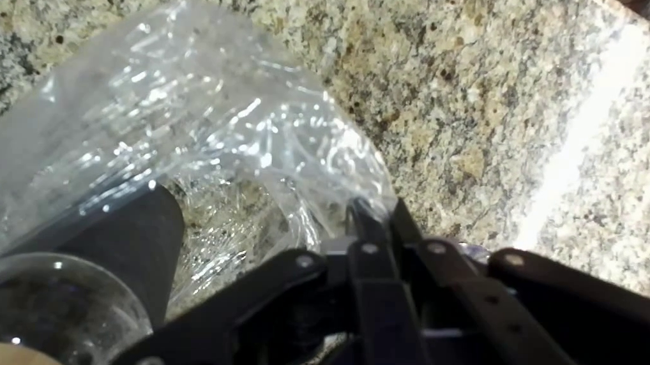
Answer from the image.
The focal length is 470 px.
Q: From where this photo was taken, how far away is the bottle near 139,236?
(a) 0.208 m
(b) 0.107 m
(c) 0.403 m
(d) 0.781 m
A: a
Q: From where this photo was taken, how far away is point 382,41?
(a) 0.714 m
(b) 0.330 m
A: b
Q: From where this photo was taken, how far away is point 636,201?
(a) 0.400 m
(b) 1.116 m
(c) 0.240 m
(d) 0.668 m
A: a
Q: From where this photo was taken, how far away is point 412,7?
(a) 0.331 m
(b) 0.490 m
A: a
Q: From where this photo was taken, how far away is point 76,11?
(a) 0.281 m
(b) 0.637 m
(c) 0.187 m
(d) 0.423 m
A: a
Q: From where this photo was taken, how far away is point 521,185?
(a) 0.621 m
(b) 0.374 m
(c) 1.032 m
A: b
